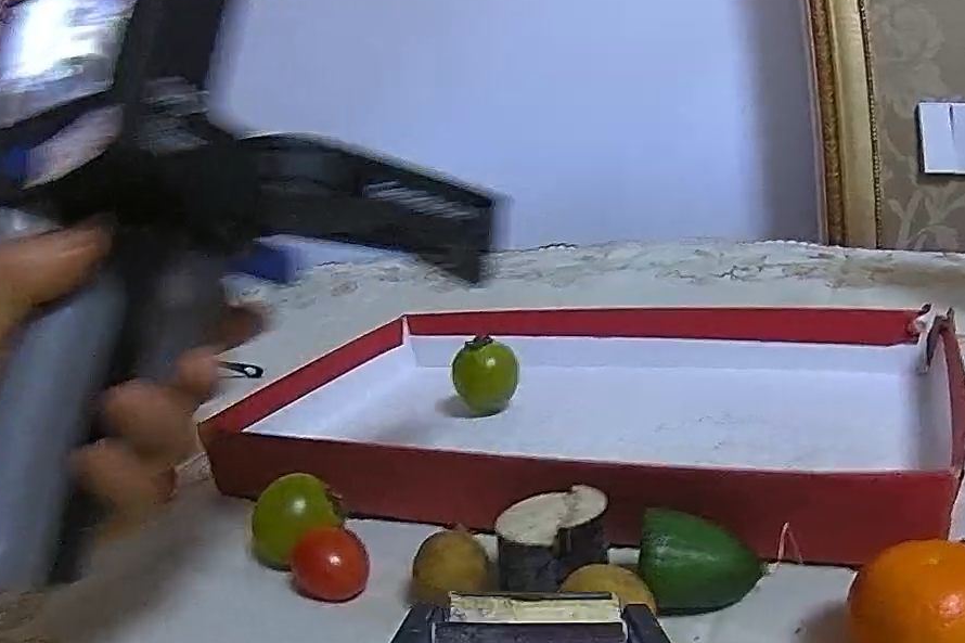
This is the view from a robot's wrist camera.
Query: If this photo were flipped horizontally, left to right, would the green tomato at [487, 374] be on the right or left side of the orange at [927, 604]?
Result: right
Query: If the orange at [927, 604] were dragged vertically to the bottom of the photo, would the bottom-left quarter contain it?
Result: no
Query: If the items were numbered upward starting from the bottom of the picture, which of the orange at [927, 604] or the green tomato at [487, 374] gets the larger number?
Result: the green tomato
